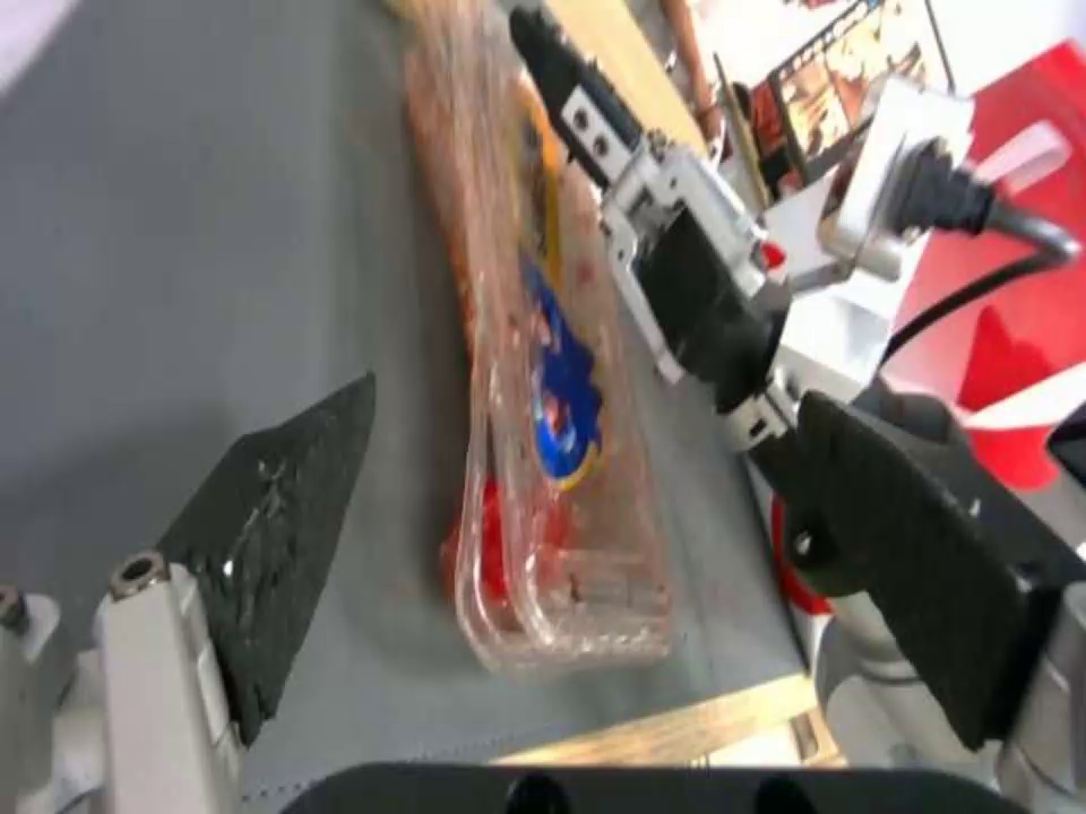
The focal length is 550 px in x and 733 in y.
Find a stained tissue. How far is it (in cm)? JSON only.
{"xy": [255, 535], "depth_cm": 8.4}
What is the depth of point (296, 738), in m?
0.122
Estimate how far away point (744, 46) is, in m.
1.967
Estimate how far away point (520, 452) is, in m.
0.160
